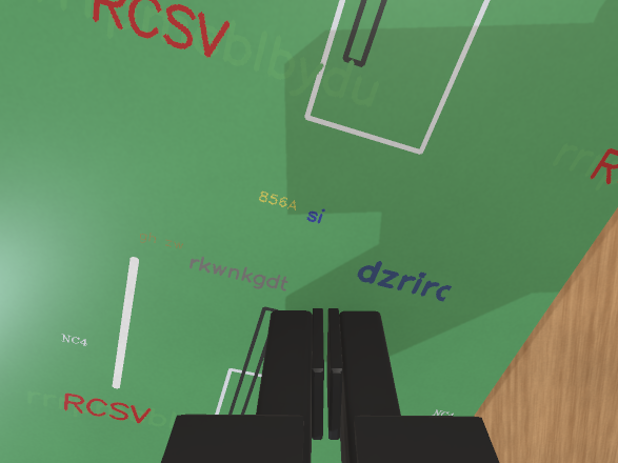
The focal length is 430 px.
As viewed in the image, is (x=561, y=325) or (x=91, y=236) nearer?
(x=91, y=236)

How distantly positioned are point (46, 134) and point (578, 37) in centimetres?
8.7

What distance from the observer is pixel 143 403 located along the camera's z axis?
10.3 cm

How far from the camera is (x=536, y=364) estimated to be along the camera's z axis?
148 millimetres

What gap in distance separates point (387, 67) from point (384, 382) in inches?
2.00

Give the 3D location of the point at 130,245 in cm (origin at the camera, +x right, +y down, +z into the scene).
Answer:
(-3.4, 0.3, 8.2)

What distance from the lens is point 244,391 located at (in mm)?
101

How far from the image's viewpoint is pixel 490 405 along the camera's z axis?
15.7 cm

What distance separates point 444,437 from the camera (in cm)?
6.0

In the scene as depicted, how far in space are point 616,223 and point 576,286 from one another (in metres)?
0.023

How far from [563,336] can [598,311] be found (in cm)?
1.3

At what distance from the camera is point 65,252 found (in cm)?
8.3

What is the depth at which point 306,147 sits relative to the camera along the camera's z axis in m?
0.074

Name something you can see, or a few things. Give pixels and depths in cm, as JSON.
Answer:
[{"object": "book", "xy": [281, 184], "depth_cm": 7.7}]

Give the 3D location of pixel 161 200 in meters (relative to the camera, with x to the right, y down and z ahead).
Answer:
(-0.027, -0.006, 0.078)

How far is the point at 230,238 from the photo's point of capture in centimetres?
8.2
